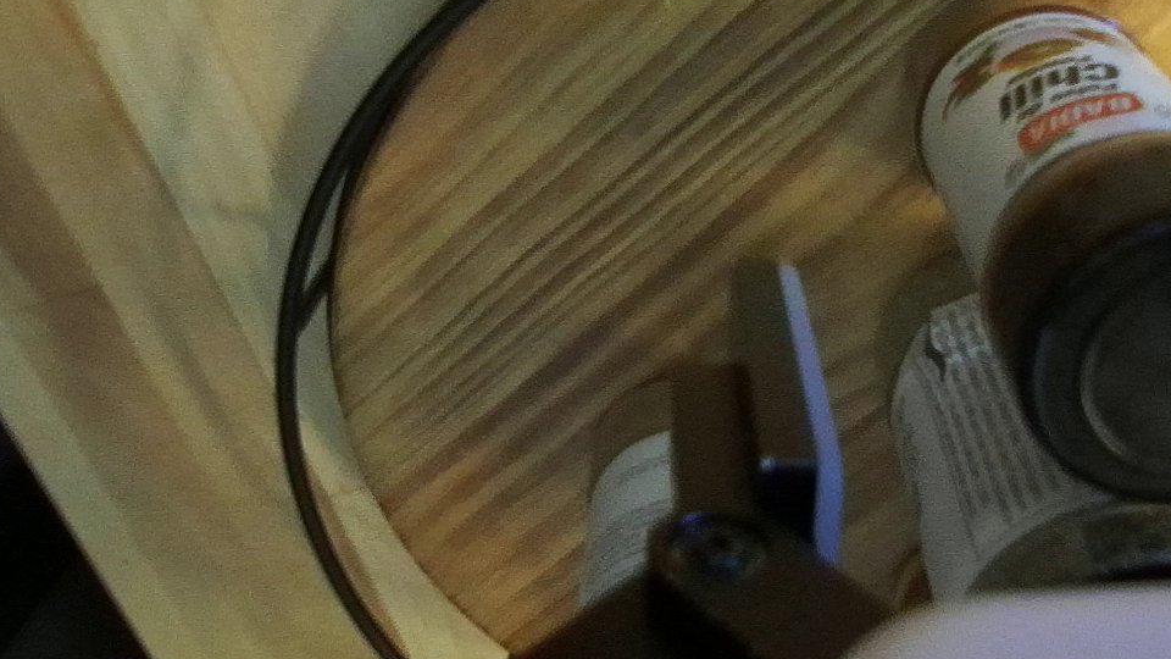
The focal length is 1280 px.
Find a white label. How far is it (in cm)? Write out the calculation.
Pixel: (1044, 87)
Opposite edges: (931, 179), (1150, 60)
Apparent size = √((1150 - 931)² + (179 - 60)²) = 249 px
Real size ≈ 4.0 cm
Depth = focal length × real size / apparent size = 1280 × 4.0 / 249 = 20.6 cm
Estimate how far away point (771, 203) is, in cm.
26.9
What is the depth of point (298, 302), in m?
0.257
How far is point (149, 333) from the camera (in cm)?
32.0
